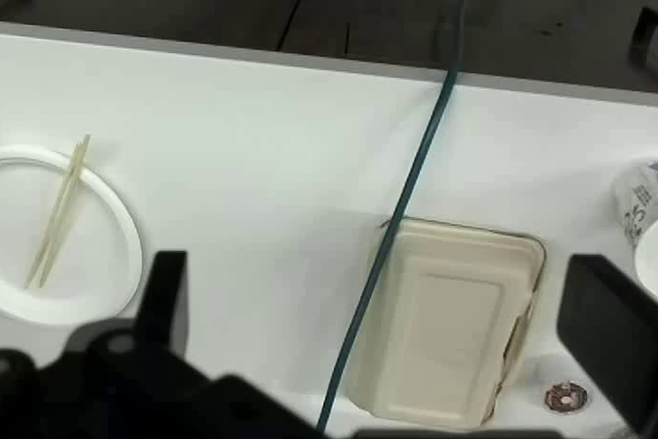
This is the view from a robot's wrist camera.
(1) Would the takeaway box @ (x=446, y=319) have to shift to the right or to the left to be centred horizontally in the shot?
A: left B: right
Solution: A
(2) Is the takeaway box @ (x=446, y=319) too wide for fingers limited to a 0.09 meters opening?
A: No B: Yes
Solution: B
